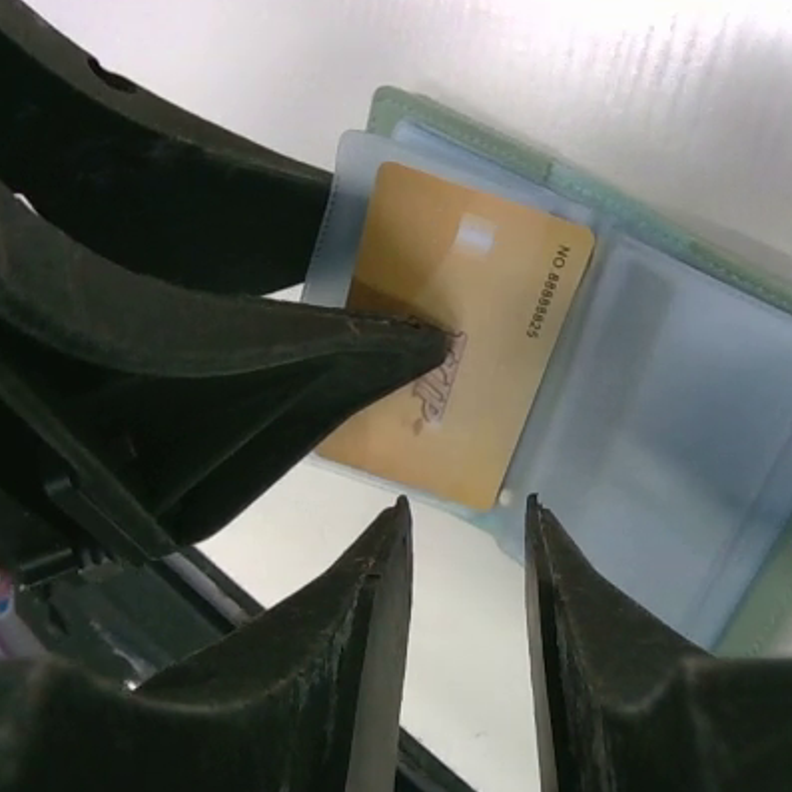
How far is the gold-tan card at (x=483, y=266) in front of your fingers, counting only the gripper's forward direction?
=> 6.6 cm
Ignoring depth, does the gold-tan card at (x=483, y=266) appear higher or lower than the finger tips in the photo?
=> higher
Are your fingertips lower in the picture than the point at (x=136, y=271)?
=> yes
